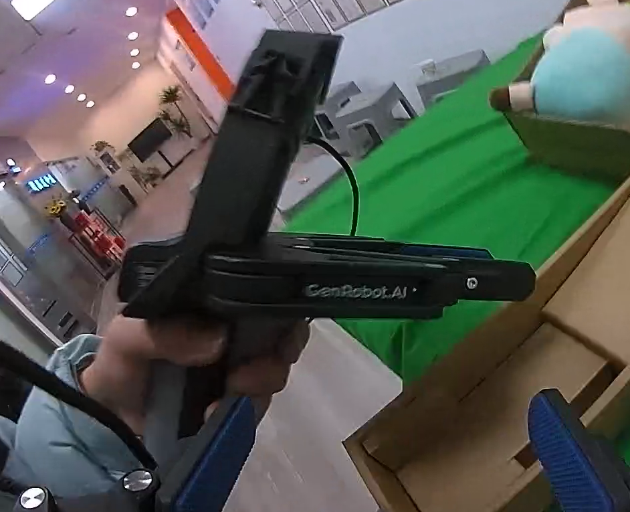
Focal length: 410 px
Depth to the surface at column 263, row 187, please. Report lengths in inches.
Close to 6.1 inches.

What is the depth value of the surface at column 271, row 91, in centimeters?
It's 15.0 centimeters away.

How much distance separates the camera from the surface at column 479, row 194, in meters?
That's 0.373 meters.

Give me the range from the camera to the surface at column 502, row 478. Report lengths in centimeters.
Around 15.7 centimeters.

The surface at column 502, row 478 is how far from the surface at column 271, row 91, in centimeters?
Roughly 19.8 centimeters.

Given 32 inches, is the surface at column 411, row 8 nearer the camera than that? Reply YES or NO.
NO

